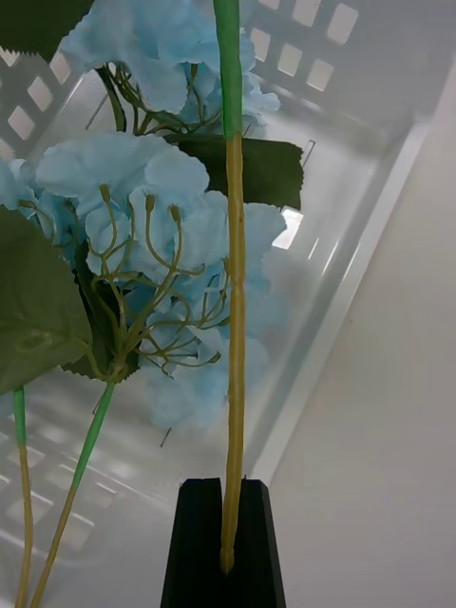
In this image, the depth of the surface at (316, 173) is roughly 11.2 in.
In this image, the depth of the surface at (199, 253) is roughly 7.4 in.
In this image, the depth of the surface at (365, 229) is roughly 9.9 in.
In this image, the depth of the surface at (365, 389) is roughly 10.8 in.
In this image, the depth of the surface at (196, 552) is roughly 3.3 in.
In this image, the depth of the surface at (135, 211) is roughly 7.1 in.
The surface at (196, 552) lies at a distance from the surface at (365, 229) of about 8.8 in.
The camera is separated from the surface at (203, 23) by 6.9 in.
